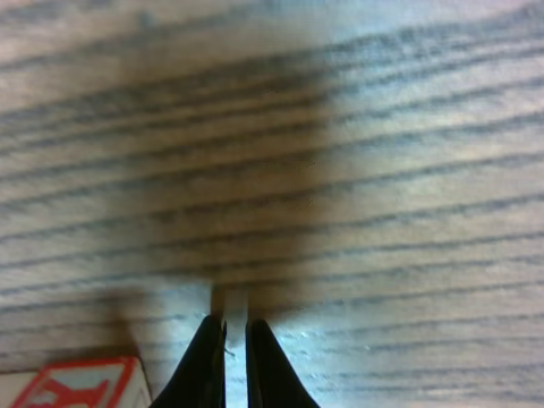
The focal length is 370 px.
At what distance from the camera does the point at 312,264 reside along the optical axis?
0.314 feet

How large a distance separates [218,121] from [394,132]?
4.1 centimetres

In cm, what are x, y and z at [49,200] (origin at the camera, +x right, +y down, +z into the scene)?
(-5.6, -0.1, 8.9)

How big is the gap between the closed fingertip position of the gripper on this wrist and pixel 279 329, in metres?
0.011

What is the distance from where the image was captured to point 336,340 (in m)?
0.102

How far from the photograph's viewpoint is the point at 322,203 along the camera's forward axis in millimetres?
91

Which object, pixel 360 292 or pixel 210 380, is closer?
pixel 210 380

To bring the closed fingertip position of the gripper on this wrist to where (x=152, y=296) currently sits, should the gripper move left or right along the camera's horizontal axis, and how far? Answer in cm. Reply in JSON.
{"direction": "left", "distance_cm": 2.6}

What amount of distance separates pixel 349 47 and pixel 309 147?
0.92 inches

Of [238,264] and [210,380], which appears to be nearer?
[210,380]

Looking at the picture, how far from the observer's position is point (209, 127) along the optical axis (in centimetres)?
8.5

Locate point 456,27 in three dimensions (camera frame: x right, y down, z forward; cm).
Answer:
(3.9, -3.8, 8.1)

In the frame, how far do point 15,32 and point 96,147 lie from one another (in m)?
0.030

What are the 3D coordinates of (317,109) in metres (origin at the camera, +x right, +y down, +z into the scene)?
(0.010, -0.022, 0.085)

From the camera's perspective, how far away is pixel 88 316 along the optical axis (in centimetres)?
9.9

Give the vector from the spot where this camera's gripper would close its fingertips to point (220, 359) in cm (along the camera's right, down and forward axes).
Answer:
(-0.4, -0.2, -1.8)

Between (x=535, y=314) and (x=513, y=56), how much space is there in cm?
6.6

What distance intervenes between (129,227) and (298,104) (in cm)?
5.1

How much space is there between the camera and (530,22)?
81 millimetres

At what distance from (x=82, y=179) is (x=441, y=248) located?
91 mm

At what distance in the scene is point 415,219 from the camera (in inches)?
3.65

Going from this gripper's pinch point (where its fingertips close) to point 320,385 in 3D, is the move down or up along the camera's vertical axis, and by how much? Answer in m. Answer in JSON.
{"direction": "down", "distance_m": 0.018}

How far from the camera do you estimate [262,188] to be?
0.294 feet

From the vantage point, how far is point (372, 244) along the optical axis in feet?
0.310

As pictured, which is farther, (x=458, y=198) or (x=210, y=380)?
(x=458, y=198)
